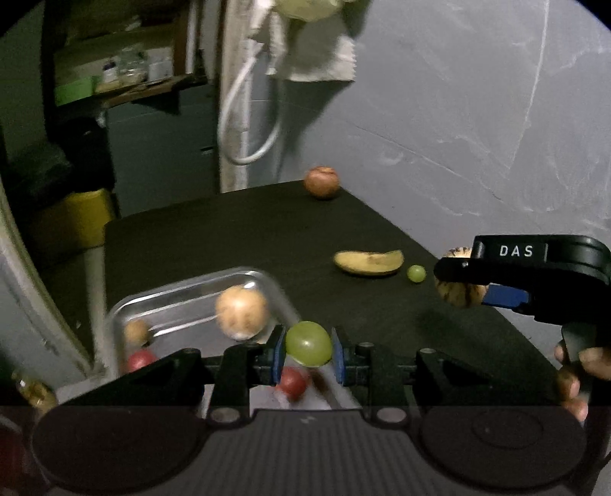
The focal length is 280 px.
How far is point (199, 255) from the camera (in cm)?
38.0
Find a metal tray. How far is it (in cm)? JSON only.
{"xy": [179, 289], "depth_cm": 30.8}
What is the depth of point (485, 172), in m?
0.33
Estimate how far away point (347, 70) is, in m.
0.46
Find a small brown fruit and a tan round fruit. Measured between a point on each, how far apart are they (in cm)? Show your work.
Small brown fruit: pixel (136, 332), depth ~ 24.4 cm
Tan round fruit: pixel (240, 312), depth ~ 26.2 cm
Gap across the image ~ 11.3 cm
Depth gap = 26.2 - 24.4 = 1.8 cm
Straight-line distance = sqrt(gap across the image**2 + depth gap**2) = sqrt(11.3**2 + 1.8**2) = 11.4 cm
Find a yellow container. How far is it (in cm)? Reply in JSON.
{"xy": [80, 217], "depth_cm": 122.2}
